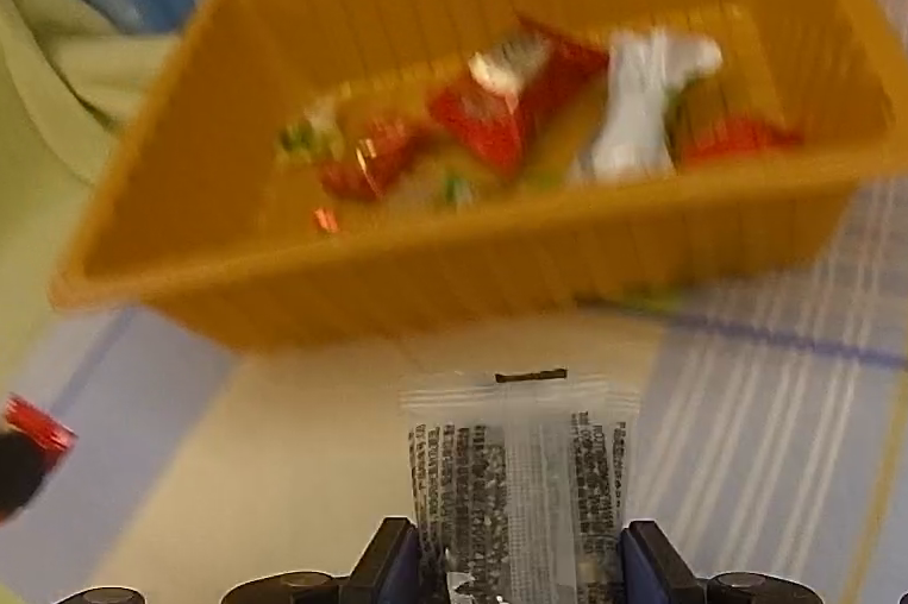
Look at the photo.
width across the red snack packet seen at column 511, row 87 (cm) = 3.7
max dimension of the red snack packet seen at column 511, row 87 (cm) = 5.9
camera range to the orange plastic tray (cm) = 33.1
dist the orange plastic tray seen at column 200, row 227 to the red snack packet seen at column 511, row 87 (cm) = 13.1
